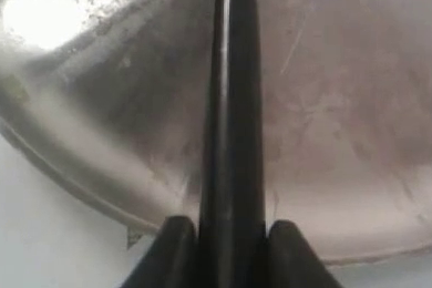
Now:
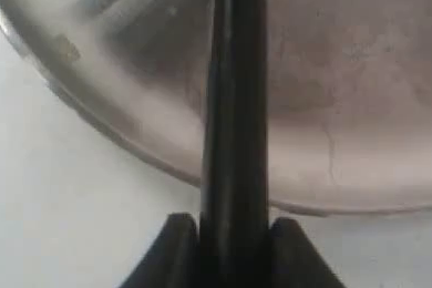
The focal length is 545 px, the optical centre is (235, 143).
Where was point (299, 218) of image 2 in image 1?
hidden
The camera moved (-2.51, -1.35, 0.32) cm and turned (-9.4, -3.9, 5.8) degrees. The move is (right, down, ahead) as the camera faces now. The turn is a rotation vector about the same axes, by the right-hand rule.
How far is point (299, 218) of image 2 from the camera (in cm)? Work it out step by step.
Same point in image 1: hidden, so can't triangulate
Estimated depth ≈ 19.1 cm
